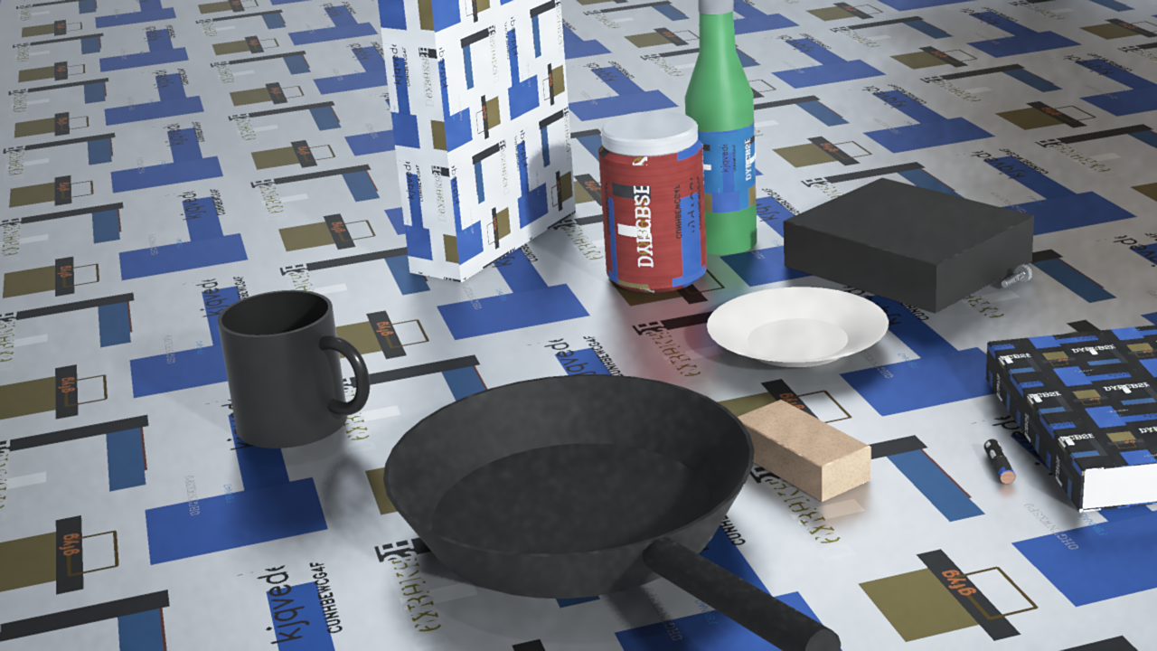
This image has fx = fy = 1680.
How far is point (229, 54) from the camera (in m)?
2.261
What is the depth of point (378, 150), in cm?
183.9
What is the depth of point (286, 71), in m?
2.161
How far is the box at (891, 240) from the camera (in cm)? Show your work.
Physical size ≈ 19.1 cm
Edge pixels: (792, 216), (1013, 271)
Apparent size = sqrt((1013 - 792)^2 + (271 - 216)^2) = 228 px
Distance = focal length * physical size / apparent size = 1680 * 19.1 / 228 = 140.7 cm
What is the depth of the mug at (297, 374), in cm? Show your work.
Physical size ≈ 12.1 cm
Edge pixels: (283, 290), (309, 443)
Apparent size = sqrt((309 - 283)^2 + (443 - 290)^2) = 155 px
Distance = focal length * physical size / apparent size = 1680 * 12.1 / 155 = 131.1 cm
